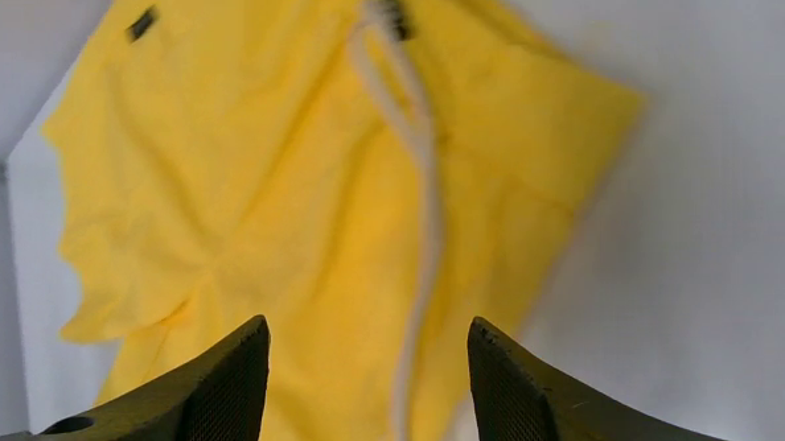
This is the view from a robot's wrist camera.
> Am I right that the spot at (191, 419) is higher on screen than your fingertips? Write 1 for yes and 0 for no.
0.
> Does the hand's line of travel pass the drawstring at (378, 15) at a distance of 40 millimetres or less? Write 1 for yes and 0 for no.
1
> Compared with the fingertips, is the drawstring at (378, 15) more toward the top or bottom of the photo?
The drawstring at (378, 15) is nearer the top of the photo than the fingertips.
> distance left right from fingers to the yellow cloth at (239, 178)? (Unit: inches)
Should be 4.1 inches to the left.
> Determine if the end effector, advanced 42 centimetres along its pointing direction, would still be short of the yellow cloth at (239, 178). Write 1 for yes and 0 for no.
0
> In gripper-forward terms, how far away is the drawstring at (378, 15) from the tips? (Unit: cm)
24.9 centimetres in the pointing direction.
